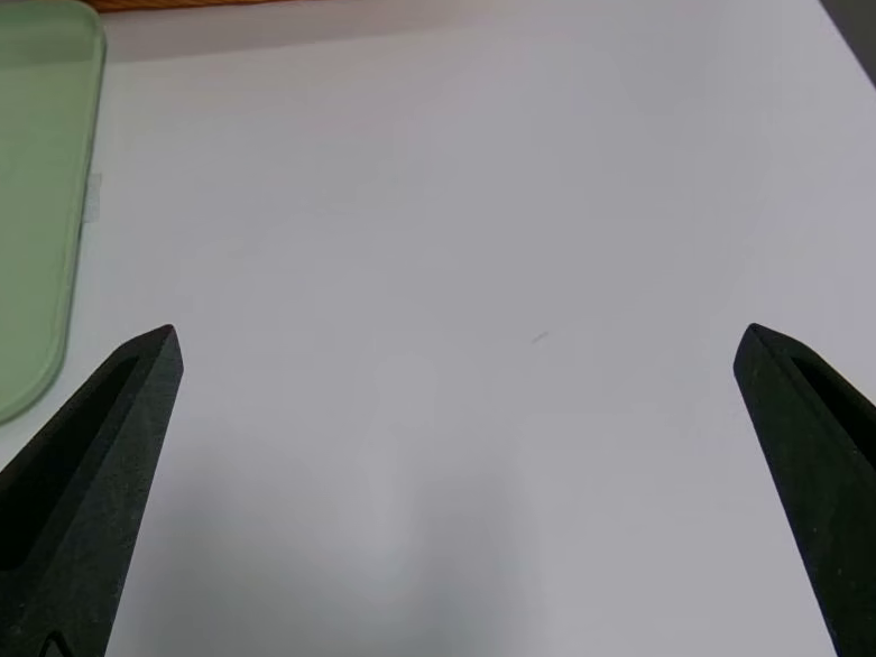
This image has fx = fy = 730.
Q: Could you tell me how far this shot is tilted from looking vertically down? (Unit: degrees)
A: 33
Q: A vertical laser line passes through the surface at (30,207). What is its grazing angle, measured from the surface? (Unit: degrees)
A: 90
